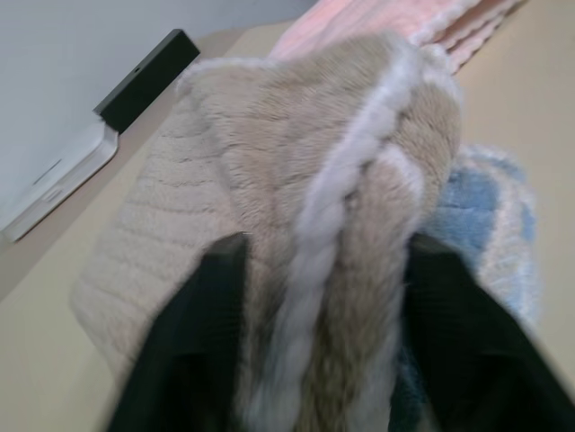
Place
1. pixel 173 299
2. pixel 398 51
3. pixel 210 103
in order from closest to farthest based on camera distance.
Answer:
pixel 173 299 → pixel 398 51 → pixel 210 103

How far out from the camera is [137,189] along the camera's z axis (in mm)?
173

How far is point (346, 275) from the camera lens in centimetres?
7.8

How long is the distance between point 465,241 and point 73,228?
1.365 feet

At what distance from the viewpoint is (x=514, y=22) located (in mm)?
194

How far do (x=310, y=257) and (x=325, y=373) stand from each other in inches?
0.99

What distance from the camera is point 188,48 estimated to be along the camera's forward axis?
1.710ft

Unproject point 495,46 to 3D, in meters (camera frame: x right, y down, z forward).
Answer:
(0.116, -0.092, 0.191)

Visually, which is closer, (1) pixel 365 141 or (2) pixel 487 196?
(1) pixel 365 141

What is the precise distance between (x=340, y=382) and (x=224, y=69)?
0.129 m

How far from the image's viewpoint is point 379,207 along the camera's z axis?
80 mm

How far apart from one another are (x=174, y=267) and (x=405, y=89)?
0.091 meters

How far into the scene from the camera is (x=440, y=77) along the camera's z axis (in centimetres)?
10.0

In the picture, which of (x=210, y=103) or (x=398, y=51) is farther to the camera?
(x=210, y=103)

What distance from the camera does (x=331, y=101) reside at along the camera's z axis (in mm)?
104

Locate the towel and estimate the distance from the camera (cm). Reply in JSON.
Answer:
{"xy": [296, 172], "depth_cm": 9.7}

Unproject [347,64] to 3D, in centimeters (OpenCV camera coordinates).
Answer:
(2.0, -4.6, 10.8)

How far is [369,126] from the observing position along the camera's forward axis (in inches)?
3.43
